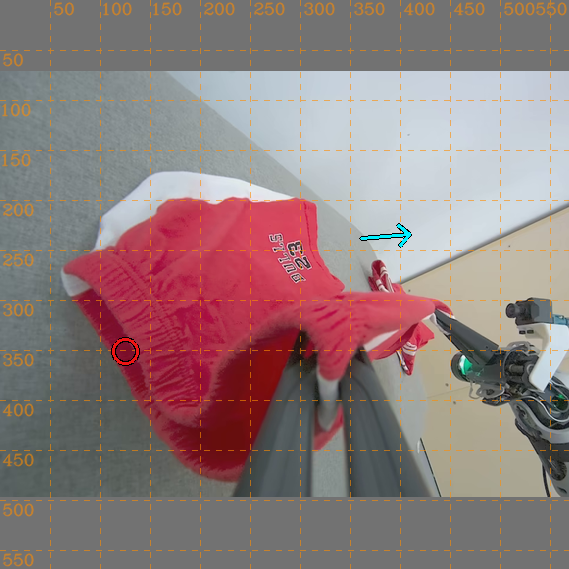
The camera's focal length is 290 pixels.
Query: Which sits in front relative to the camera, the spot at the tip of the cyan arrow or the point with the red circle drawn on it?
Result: The nearer to the camera, of the spot at the tip of the cyan arrow and the point with the red circle drawn on it, is the point with the red circle drawn on it.
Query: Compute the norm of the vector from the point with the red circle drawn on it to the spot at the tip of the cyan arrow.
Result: distance from the point with the red circle drawn on it to the spot at the tip of the cyan arrow is roughly 106.8 cm
